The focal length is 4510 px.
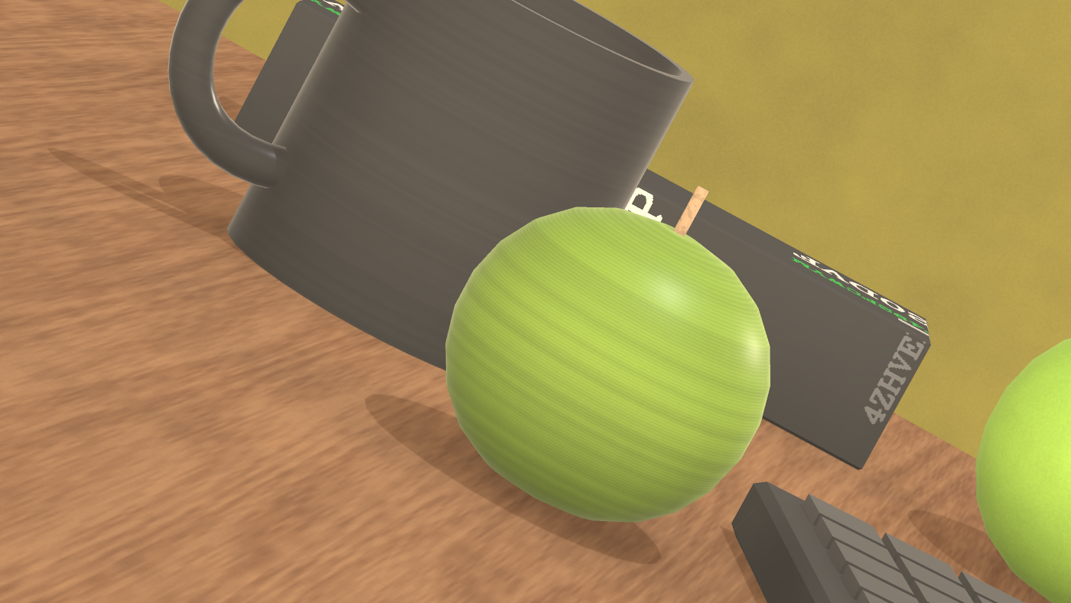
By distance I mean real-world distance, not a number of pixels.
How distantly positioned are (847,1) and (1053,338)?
134 millimetres

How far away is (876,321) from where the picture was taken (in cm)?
114.2

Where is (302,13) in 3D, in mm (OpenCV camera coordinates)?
(-59, -73, 1140)

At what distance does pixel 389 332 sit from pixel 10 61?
0.15m

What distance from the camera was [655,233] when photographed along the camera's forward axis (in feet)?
2.93

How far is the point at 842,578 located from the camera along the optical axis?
2.991 feet

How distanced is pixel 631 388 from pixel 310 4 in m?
0.29

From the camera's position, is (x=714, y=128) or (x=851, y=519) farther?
(x=714, y=128)

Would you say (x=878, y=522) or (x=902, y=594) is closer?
(x=902, y=594)

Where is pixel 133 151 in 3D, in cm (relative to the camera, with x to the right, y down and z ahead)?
(-9.3, -3.5, 104.8)

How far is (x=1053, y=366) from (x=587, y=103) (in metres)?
0.17

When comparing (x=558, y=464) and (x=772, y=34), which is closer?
(x=558, y=464)

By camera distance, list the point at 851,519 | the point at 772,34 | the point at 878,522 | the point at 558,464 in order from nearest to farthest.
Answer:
the point at 558,464 → the point at 851,519 → the point at 878,522 → the point at 772,34

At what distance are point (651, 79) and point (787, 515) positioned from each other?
10.4 cm

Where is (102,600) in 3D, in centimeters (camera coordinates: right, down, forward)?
(-6.4, 4.5, 67.2)

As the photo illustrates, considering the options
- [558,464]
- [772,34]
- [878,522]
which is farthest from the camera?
[772,34]

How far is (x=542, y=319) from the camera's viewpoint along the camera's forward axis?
878 mm

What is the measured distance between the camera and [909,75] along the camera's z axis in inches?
60.50

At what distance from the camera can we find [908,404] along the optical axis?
5.069ft

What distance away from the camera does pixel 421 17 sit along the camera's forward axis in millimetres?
978

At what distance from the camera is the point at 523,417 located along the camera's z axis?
88.1 cm

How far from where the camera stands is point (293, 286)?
986 millimetres

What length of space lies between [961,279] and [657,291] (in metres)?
0.67
